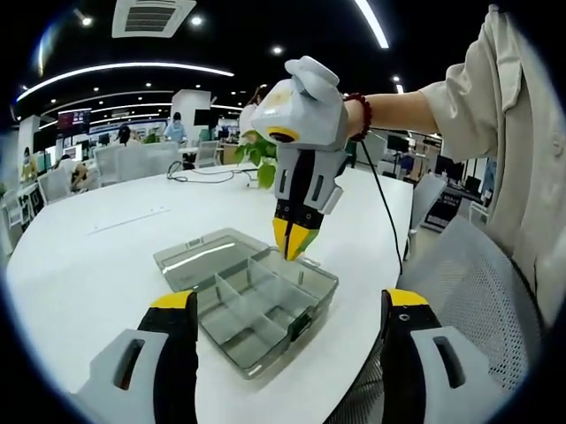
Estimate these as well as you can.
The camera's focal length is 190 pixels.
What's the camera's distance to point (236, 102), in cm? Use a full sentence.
Point (236, 102) appears at a camera distance of 515.2 cm.
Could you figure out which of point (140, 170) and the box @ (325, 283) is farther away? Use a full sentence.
Between point (140, 170) and the box @ (325, 283), the more distant from the lens is point (140, 170).
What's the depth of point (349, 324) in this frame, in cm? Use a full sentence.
From where the picture was taken, point (349, 324) is about 20.0 cm away.
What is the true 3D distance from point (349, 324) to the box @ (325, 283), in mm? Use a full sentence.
distance from point (349, 324) to the box @ (325, 283) is roughly 68 mm
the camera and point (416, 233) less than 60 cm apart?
nope
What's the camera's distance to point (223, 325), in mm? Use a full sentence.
Point (223, 325) is at a depth of 184 mm.
